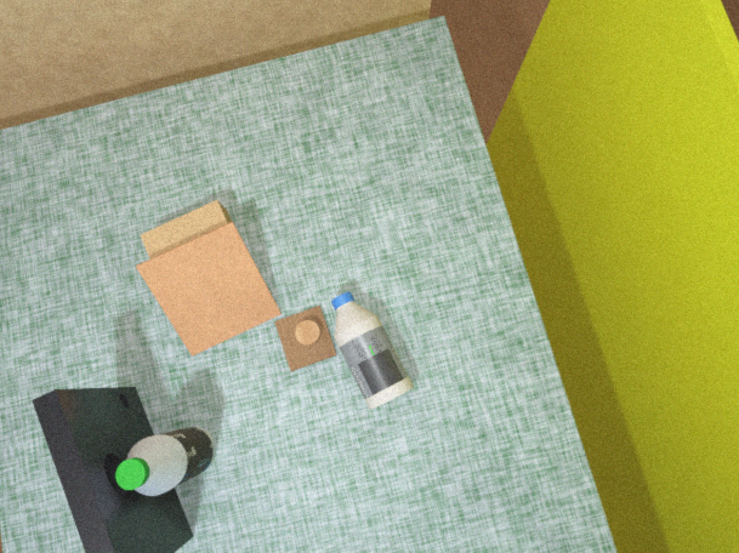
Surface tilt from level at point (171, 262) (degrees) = 35
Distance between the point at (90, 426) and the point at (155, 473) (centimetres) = 9
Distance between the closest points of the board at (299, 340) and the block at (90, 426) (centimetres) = 20
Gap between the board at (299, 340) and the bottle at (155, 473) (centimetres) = 14
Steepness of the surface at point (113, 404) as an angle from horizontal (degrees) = 88
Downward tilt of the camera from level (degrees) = 80
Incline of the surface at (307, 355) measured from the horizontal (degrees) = 1
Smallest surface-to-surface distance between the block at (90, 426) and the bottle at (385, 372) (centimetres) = 28
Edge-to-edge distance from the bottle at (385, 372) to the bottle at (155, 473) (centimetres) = 21
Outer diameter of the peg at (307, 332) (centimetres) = 3
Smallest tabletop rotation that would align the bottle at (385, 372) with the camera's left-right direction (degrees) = 63
